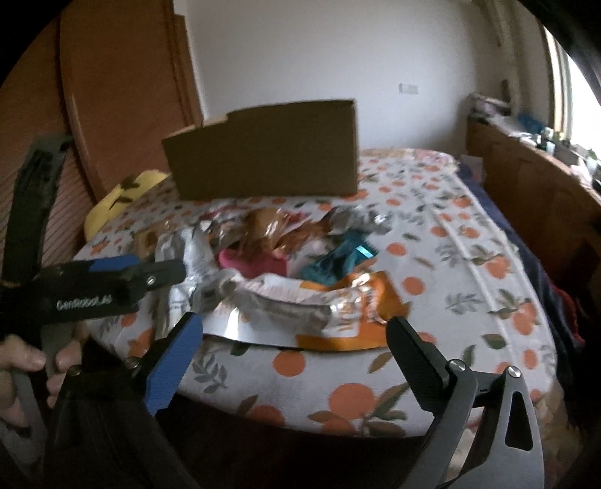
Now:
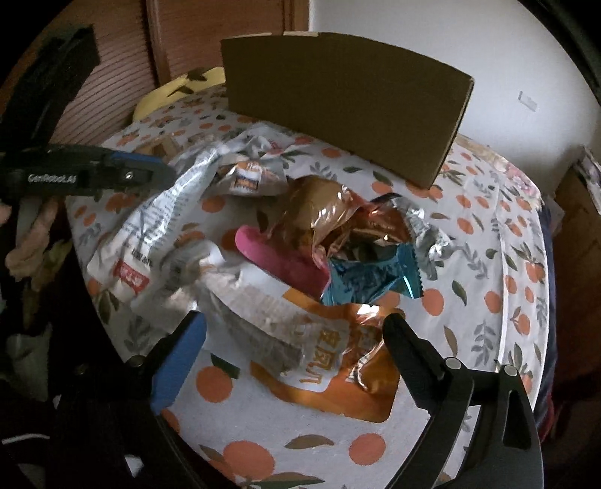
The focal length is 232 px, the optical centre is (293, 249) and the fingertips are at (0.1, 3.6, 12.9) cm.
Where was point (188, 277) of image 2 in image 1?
[223, 293]
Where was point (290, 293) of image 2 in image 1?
[304, 284]
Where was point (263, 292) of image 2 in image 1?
[285, 287]
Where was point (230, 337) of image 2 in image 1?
[272, 322]
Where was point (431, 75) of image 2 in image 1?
[323, 112]
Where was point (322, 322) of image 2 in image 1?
[334, 290]
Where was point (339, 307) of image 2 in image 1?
[339, 283]
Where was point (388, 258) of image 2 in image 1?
[342, 242]
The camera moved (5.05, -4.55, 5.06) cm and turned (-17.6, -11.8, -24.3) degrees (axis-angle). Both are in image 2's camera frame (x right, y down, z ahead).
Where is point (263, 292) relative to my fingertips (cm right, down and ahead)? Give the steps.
In image 1: (285, 287)
Lens distortion: small
Corrected for the turn = (285, 287) rotated by (17.6, 11.8, 24.3) degrees = (332, 221)
Disparity in y = 221 − 292 = -71 px
Pixels from centre = 221 − 249 = -28 px
Depth = (focal length × move down − pixels from centre × move ahead) / disparity = (232 × (-4.55) − (-28) × 5.06) / (-71) = (-1055.6 − (-141.68)) / (-71) = -913.92 / (-71) = 12.9 cm
Right of the camera ≈ -1.8 cm
Down from the camera ≈ 2.5 cm
From the fingertips = (right, down, depth) − fingertips = (-1.8, 2.5, 12.9) − (0.1, 3.6, 12.9) = (-1.9, -1.1, 0.0) cm
Is that point where the fingertips would close? maybe
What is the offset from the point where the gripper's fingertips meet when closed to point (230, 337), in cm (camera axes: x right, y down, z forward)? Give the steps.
In image 1: (272, 322)
Lens distortion: small
Corrected for the turn = (272, 322) rotated by (17.6, 11.8, 24.3) degrees = (307, 246)
Disparity in y = 246 − 337 = -91 px
Pixels from centre = 246 − 249 = -3 px
Depth = (focal length × move down − pixels from centre × move ahead) / disparity = (232 × (-4.55) − (-3) × 5.06) / (-91) = (-1055.6 − (-15.18)) / (-91) = -1040.42 / (-91) = 11.4 cm
Right of the camera ≈ -3.4 cm
Down from the camera ≈ 4.7 cm
From the fingertips = (right, down, depth) − fingertips = (-3.4, 4.7, 11.4) − (0.1, 3.6, 12.9) = (-3.5, 1.1, -1.5) cm
Is that point where the fingertips would close? maybe
